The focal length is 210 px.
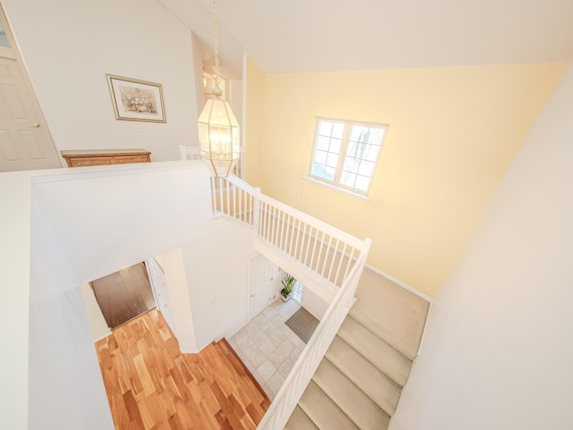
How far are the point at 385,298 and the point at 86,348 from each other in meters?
2.83

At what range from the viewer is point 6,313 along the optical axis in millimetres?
809

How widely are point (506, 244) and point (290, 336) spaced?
4.33 meters

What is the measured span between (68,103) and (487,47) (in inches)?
199

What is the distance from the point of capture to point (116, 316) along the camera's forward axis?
4.22 meters

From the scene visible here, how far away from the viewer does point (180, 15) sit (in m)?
3.49

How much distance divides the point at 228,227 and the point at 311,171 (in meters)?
1.62

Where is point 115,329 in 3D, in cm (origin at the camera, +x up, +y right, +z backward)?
(-206, -304, -393)

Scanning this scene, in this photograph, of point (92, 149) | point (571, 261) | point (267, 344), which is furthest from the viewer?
point (267, 344)

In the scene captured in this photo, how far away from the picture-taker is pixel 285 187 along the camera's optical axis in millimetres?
3854

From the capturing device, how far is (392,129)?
2.42 meters

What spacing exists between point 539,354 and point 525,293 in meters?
0.26

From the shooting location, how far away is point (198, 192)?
285 cm

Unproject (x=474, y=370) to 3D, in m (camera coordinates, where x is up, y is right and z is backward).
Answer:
(-0.63, 0.77, -0.81)

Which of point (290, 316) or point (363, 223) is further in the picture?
point (290, 316)

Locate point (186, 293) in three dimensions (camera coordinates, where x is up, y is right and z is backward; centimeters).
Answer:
(-121, -150, -330)

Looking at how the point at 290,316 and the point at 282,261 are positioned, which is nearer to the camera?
the point at 282,261

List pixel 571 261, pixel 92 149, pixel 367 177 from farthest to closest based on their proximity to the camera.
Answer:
1. pixel 92 149
2. pixel 367 177
3. pixel 571 261

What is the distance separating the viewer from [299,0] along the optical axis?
211 centimetres

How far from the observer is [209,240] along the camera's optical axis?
3.25m

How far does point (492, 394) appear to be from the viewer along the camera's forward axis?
0.65 metres

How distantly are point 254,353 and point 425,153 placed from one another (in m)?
4.41
